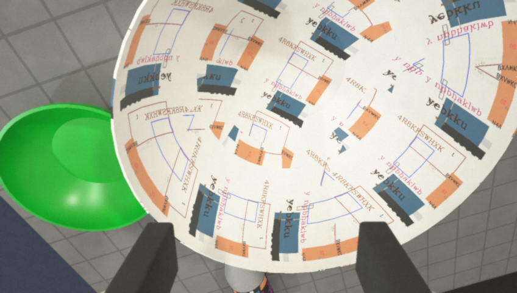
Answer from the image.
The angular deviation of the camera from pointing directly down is 33°.
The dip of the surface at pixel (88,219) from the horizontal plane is 64°.
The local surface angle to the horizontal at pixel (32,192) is 59°.
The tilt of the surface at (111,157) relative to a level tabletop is 0°.
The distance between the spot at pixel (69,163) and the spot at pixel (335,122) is 25.0 cm.
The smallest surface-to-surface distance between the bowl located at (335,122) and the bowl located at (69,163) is 3.4 cm.
